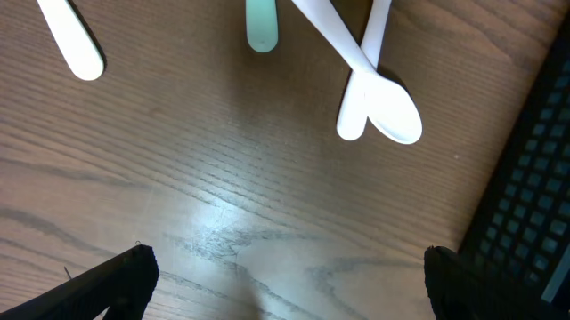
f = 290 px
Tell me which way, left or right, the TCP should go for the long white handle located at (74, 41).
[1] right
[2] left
2
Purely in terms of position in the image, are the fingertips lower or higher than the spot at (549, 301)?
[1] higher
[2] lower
1
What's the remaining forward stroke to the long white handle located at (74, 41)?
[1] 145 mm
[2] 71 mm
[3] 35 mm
1
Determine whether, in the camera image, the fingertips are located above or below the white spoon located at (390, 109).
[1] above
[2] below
2
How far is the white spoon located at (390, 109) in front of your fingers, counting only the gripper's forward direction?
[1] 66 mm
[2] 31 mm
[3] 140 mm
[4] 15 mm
3
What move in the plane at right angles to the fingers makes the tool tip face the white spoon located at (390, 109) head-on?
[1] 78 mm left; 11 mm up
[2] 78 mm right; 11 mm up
2
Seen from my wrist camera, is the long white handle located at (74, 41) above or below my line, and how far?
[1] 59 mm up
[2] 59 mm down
1
